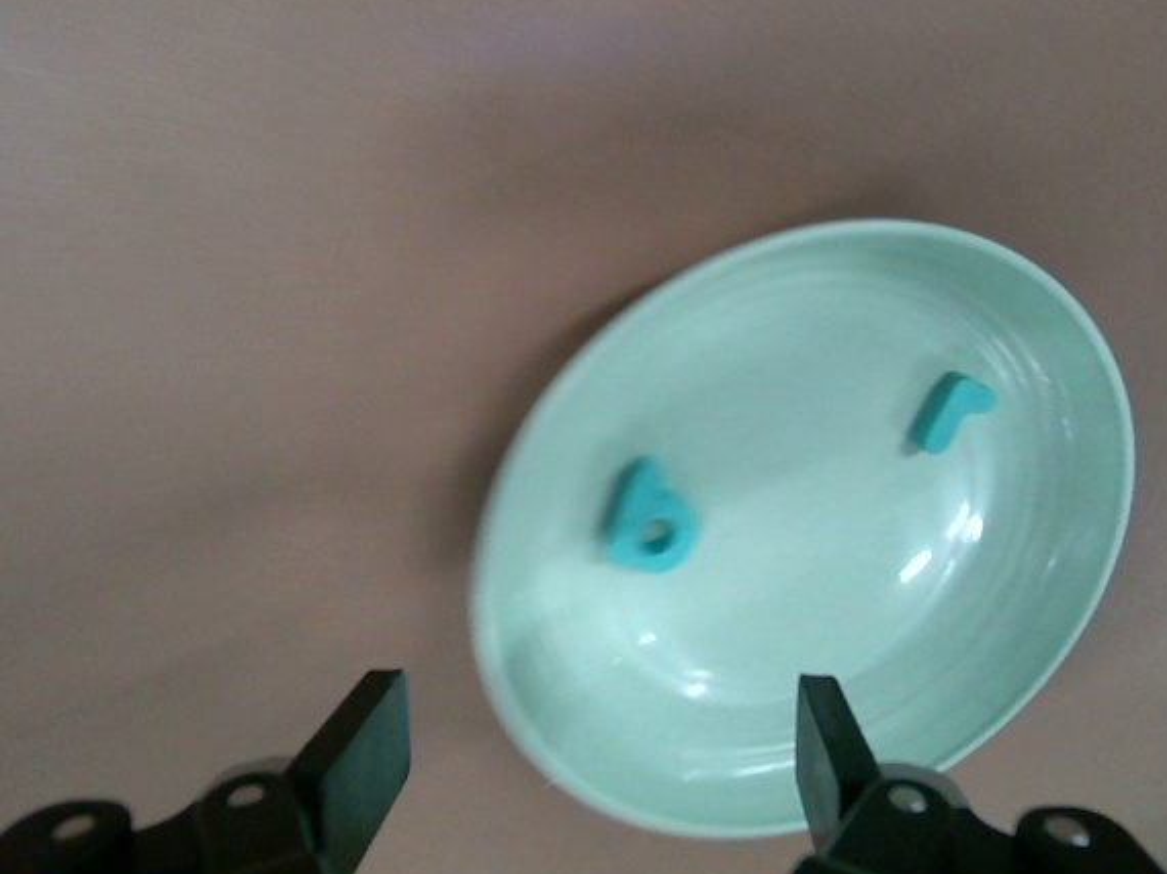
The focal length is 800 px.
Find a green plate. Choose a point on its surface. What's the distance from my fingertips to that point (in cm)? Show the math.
Where the fingertips would meet: at (608, 703), depth ≈ 16.4 cm
Green plate: at (819, 617), depth ≈ 25.9 cm
Forward = object depth - fingertip depth = 25.9 - 16.4 = 9.5 cm
Right of the fingertips ≈ 6.3 cm
Down from the fingertips ≈ 0.6 cm
Total distance = √(forward² + right² + down²) = √(9.5² + 6.3² + 0.6²) = 11.4 cm
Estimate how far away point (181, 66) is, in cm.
16.9
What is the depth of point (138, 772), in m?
0.228
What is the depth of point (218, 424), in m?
0.198
